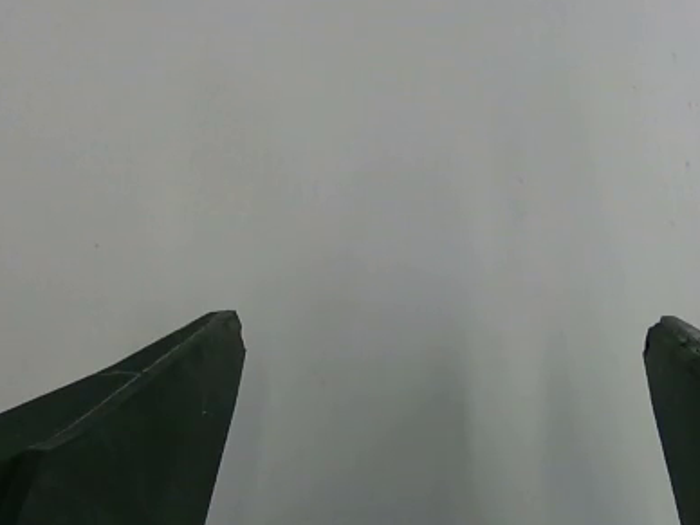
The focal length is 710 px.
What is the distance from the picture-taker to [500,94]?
0.265m

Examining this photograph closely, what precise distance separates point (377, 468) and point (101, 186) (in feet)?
0.446

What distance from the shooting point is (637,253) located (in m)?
0.231

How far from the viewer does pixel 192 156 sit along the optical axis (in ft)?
0.847

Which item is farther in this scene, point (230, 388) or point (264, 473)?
point (264, 473)

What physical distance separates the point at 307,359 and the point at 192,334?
91 millimetres

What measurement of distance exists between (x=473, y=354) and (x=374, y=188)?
0.069 meters

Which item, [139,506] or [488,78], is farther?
[488,78]

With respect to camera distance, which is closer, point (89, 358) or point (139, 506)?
point (139, 506)

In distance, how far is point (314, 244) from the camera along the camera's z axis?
0.239 metres

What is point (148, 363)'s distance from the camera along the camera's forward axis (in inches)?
4.59

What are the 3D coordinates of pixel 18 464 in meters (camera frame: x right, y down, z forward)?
(-0.035, 0.021, 0.079)

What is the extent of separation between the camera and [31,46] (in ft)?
0.941

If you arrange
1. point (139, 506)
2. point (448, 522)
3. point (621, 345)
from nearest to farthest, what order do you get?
point (139, 506) → point (448, 522) → point (621, 345)

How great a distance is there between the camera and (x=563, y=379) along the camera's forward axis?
0.698 ft

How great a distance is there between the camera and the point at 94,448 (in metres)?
0.094

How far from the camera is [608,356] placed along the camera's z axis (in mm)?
215

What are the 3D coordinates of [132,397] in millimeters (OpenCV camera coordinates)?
(-30, 19, 104)

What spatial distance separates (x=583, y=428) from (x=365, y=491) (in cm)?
6.7

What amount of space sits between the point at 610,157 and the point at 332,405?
0.134m

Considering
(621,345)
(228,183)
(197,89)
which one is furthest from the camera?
(197,89)

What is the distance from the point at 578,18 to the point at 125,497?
25.7 centimetres

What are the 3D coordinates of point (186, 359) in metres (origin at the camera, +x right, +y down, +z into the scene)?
(-0.027, 0.017, 0.124)
